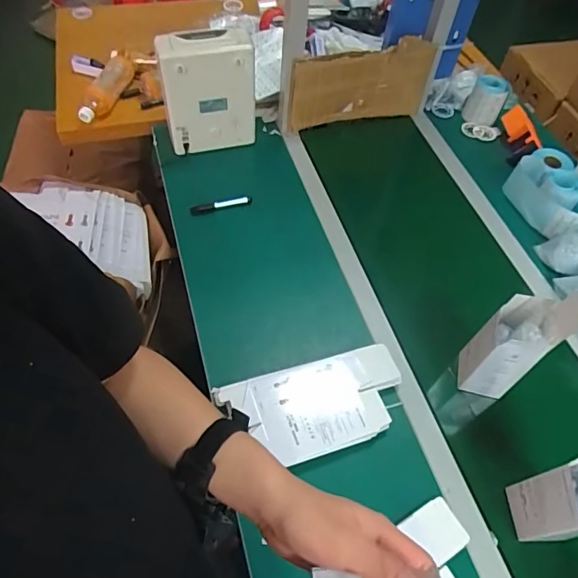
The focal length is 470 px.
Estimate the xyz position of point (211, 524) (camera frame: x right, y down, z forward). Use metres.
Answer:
(-0.068, 0.207, 0.409)

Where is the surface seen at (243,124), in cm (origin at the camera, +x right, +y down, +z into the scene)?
(-10.5, -37.5, 106.1)

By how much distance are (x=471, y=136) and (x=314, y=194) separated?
0.47 metres

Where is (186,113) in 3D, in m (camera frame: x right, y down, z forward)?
(-0.223, -0.380, 1.010)

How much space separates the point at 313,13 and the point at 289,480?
132.2 centimetres

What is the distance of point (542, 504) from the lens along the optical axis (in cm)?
61.9

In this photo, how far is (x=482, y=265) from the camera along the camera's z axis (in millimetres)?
1036

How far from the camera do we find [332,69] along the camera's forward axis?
1.06 metres

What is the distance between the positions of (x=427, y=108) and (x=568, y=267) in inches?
22.93

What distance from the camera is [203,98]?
994 millimetres

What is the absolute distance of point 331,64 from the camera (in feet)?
3.43

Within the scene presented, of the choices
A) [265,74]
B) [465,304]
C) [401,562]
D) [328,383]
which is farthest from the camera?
[265,74]

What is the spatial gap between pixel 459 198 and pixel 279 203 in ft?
1.44

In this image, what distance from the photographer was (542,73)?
178.2cm

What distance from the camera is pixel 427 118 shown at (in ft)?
4.00

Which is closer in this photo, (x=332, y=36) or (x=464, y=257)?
(x=464, y=257)

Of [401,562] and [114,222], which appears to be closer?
[401,562]

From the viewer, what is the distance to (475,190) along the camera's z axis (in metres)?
1.10

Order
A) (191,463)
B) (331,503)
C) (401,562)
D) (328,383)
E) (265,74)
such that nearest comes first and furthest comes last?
(401,562) → (331,503) → (191,463) → (328,383) → (265,74)

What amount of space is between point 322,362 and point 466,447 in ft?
0.99

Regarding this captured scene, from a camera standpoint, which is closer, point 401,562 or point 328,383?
point 401,562

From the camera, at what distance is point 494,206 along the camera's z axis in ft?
3.51

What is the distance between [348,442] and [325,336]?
19.4 centimetres
